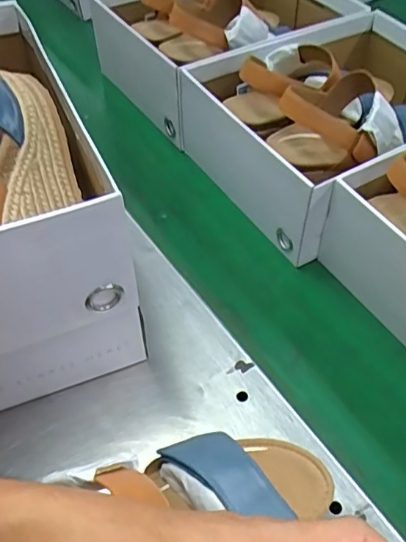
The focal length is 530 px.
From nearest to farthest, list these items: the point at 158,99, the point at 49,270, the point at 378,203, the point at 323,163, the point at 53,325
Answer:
1. the point at 49,270
2. the point at 53,325
3. the point at 378,203
4. the point at 323,163
5. the point at 158,99

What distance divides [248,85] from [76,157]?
0.30m

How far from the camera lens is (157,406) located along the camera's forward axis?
44.3 centimetres

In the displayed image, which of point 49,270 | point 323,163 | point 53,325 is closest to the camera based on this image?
point 49,270

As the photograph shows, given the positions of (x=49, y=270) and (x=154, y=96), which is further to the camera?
(x=154, y=96)

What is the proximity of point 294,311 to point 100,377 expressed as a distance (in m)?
0.20

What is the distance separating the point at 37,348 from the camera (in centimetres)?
36.8

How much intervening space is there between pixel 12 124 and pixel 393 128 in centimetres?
37.1

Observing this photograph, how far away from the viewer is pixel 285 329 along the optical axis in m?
0.51

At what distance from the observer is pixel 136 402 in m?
0.45

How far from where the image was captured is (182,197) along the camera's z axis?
2.048ft

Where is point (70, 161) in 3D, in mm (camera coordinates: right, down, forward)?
(-95, -78, 394)

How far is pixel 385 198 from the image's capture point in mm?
509

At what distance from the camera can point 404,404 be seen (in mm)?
449

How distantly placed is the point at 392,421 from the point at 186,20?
0.51 m

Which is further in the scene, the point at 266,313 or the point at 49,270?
the point at 266,313

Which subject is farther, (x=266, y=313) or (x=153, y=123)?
(x=153, y=123)

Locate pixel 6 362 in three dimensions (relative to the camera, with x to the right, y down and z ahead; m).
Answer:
(-0.138, 0.065, 0.375)

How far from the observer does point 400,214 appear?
0.49 metres

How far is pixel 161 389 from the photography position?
17.87 inches

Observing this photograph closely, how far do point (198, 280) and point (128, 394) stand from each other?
0.15 m

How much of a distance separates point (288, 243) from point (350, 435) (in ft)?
0.68

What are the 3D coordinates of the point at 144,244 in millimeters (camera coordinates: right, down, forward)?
(-60, -26, 554)
